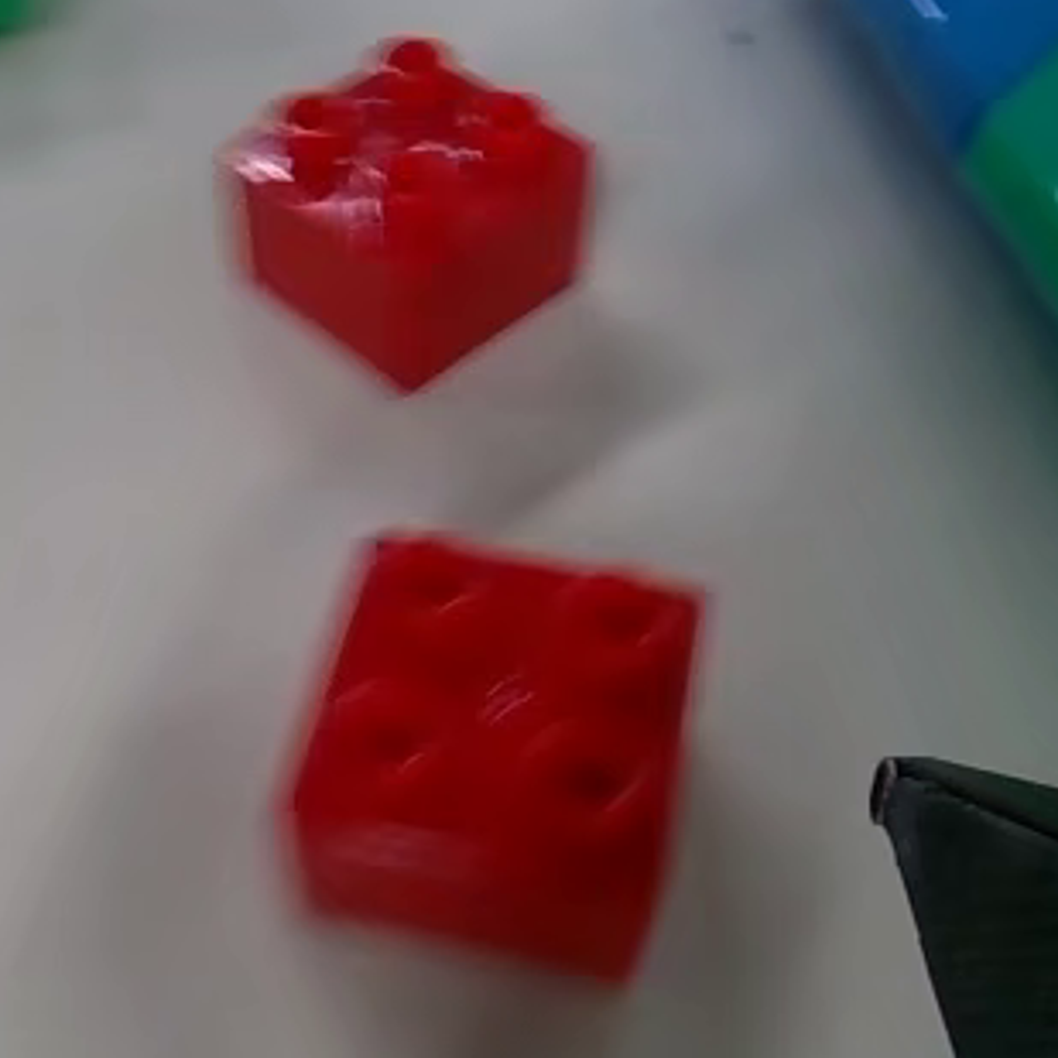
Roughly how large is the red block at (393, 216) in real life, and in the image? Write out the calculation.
Actual size: about 3.9 cm
Endpoints: (276, 295), (546, 115)
Apparent size = sqrt((546 - 276)^2 + (295 - 115)^2) = 324 px
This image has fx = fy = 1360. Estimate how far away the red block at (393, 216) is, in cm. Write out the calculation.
Depth = focal length * actual size / apparent size = 1360 * 3.9 / 324 = 16.4 cm
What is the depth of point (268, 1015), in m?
0.122
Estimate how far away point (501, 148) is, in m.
0.159
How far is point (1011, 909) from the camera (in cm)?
8.5
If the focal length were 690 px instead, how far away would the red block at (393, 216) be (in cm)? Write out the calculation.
Depth = focal length * actual size / apparent size = 690 * 3.9 / 324 = 8.3 cm
